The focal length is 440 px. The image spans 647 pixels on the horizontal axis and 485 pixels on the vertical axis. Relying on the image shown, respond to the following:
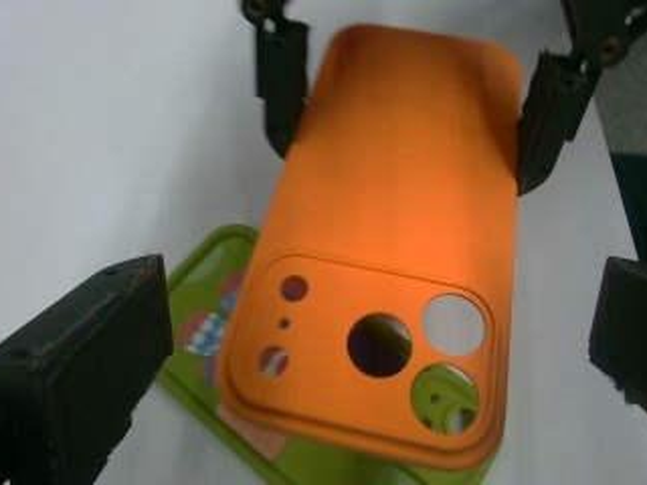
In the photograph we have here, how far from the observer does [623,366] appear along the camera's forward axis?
0.079 meters

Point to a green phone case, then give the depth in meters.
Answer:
(219, 304), 0.194 meters

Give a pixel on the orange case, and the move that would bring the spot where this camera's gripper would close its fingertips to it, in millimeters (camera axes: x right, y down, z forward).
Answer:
(389, 231), offset (5, -11, 15)

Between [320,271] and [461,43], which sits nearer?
[320,271]

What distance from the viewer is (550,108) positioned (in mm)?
122

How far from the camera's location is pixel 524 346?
0.189 metres

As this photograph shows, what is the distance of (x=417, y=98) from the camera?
153 millimetres

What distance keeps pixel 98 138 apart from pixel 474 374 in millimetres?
236

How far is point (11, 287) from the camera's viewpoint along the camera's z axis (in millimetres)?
214

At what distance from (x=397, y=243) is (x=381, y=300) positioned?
0.72 inches

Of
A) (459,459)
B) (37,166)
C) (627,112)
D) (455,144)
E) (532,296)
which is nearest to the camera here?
(459,459)

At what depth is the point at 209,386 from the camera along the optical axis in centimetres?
17.8

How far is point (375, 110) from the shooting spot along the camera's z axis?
151 mm

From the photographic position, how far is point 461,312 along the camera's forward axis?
197 millimetres

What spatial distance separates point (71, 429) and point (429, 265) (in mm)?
91

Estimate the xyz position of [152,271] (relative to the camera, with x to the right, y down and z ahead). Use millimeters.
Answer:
(-32, 6, 84)

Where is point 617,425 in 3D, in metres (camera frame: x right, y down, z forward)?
(0.120, 0.075, 0.173)

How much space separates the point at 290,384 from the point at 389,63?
118 millimetres

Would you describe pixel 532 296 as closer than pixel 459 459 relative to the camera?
No
